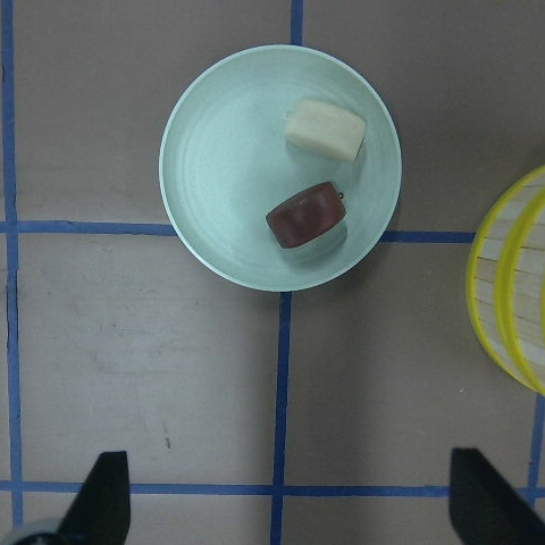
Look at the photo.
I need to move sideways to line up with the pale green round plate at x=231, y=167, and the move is 2.7 cm to the left.
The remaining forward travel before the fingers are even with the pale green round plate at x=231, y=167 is 30.6 cm.
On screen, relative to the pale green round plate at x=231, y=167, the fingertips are lower.
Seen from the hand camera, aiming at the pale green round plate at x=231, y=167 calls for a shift up.
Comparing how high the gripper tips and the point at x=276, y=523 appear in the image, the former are higher.
